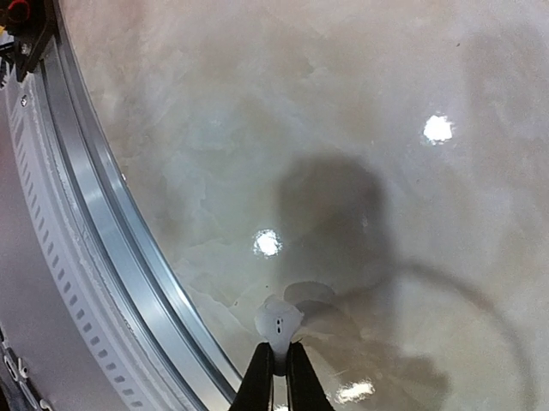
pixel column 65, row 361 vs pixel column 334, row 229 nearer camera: pixel column 334, row 229
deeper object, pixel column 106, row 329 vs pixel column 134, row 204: pixel column 106, row 329
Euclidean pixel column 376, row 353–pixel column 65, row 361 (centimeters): 27.8
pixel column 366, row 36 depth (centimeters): 8.8
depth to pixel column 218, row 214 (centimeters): 11.7
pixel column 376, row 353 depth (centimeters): 9.9
